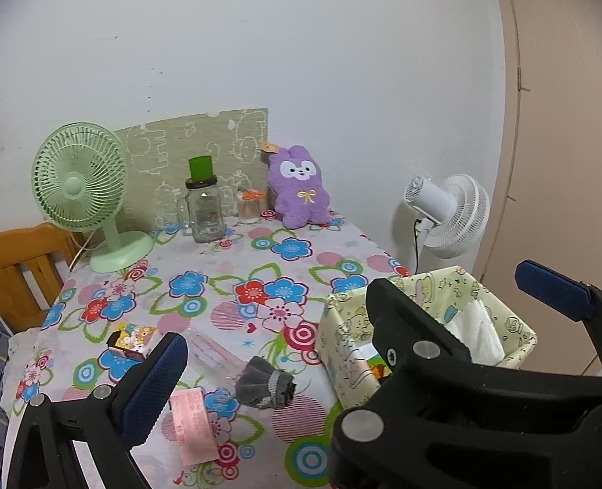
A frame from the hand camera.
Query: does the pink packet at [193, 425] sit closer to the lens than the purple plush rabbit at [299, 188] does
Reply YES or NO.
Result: YES.
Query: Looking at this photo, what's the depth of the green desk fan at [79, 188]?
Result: 34.9 cm.
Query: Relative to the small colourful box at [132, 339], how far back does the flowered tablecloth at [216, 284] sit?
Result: 15.0 cm.
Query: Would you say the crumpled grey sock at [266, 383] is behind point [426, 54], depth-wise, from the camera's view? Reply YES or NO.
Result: NO.
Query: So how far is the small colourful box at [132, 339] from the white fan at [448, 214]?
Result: 84.4 cm.
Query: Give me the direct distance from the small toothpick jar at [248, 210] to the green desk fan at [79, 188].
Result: 40.1 cm.
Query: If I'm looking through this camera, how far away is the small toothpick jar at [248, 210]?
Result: 65.5 cm.
